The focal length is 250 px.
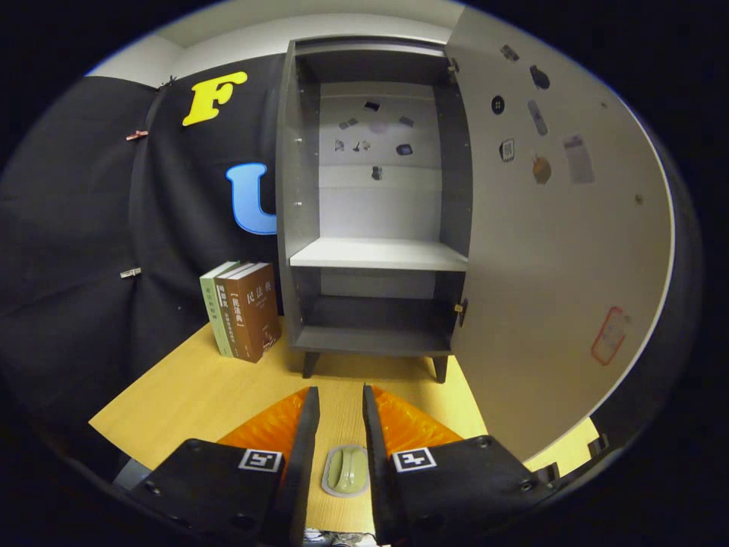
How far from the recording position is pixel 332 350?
48.9cm

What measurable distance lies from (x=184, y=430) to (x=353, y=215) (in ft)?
2.483

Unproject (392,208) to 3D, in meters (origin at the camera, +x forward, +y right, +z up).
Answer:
(0.674, 0.080, 0.208)

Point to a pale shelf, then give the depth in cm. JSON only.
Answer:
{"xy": [379, 254], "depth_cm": 49.9}

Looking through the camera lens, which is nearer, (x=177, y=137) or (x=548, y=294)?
(x=548, y=294)

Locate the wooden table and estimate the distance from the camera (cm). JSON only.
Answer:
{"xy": [193, 395], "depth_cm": 42.0}

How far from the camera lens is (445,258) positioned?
1.582 feet

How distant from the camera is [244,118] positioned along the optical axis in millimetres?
674

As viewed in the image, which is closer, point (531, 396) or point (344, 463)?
point (531, 396)

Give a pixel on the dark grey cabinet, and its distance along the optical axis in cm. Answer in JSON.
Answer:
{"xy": [299, 190], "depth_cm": 48.4}

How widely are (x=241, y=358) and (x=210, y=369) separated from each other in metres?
0.099

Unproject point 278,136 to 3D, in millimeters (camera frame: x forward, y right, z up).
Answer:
(362, -146, 284)

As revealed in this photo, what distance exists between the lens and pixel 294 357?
24.47 inches

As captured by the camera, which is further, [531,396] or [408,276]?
[408,276]

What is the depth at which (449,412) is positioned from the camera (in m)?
0.425

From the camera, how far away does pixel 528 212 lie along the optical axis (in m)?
0.237

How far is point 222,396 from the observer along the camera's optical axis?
1.438 feet

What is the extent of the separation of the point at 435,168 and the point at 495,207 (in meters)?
0.383

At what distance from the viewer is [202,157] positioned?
0.701 meters

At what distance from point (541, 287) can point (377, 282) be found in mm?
569
